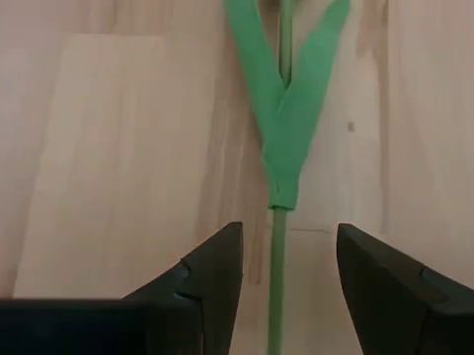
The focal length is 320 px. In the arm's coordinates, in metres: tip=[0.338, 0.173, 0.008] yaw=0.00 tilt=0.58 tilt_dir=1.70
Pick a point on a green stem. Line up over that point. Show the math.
Green stem: pixel (276, 257)
Going straight down, the gripper lands at: (293, 235)
Error right in the picture ~ -0.007 m
Error up in the picture ~ -0.009 m
Picture right, in the arm's axes = (cos(yaw), sin(yaw)) = (cos(0.00), sin(0.00)) = (1.000, 0.000)
Picture up, in the arm's axes = (-sin(yaw), cos(yaw)) = (0.000, 1.000)
Move = error right * picture right + error up * picture up = -0.007 * (1.000, 0.000) + (-0.009) * (0.000, 1.000) = (-0.007, -0.009) m
New position = tip + move = (0.338, 0.173) + (-0.007, -0.009) = (0.331, 0.164) m
Distance to move = sqrt((-0.007)**2 + (-0.009)**2) = 0.011 m
Lined up before the move (within 0.02 m)? 0.011 < 0.02, so yes
